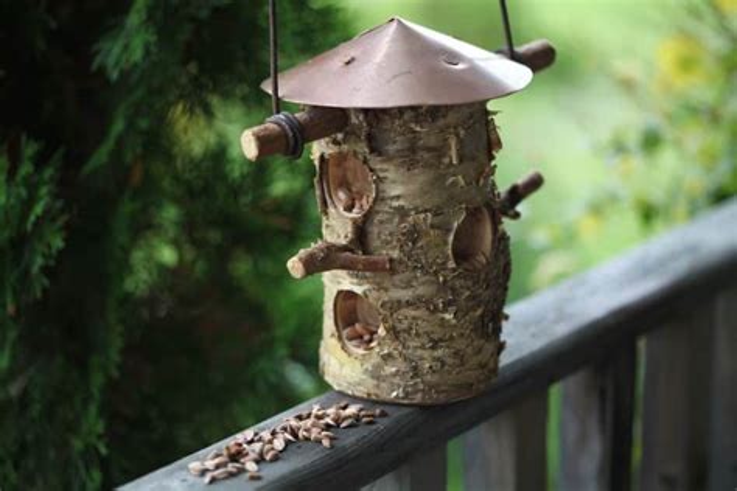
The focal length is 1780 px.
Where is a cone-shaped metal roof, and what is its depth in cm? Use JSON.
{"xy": [401, 70], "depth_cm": 104.8}
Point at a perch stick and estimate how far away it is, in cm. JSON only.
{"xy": [333, 260], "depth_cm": 106.9}
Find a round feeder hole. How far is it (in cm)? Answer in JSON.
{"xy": [349, 184], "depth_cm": 111.2}
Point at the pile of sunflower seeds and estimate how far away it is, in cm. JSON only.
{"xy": [280, 440], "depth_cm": 107.4}
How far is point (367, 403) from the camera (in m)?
1.134
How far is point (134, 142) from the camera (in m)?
1.205
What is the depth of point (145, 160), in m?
1.253
